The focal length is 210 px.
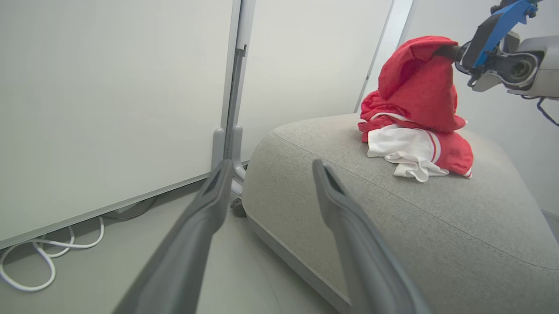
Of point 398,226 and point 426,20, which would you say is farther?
point 426,20

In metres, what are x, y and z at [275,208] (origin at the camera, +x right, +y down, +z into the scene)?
(-0.008, 0.125, 0.460)

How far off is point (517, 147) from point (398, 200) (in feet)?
3.98

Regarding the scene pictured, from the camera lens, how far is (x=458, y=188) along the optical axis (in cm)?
32.6

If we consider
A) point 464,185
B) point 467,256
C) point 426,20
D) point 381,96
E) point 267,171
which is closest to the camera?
point 467,256

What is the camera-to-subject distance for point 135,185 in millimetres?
549

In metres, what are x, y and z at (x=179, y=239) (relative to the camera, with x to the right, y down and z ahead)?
(-0.030, 0.027, 0.063)

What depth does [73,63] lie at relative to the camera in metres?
0.36

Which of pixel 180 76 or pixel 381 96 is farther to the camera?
pixel 180 76

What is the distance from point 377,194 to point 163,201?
635 mm

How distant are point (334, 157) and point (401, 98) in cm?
15.8

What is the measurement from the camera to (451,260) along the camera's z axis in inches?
10.46

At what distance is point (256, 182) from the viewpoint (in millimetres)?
496

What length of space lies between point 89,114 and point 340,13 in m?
0.94

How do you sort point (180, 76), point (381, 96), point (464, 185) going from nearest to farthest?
point (464, 185), point (381, 96), point (180, 76)

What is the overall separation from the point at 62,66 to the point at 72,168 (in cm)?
20.8

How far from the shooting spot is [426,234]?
0.28 meters

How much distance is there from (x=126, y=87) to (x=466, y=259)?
0.65 m

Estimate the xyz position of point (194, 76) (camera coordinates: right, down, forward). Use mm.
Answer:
(-222, -195, 548)

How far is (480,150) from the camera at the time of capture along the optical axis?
1.815 ft

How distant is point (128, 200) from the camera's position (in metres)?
0.55

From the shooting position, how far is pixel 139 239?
53.7 cm

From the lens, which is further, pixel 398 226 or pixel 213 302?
pixel 213 302
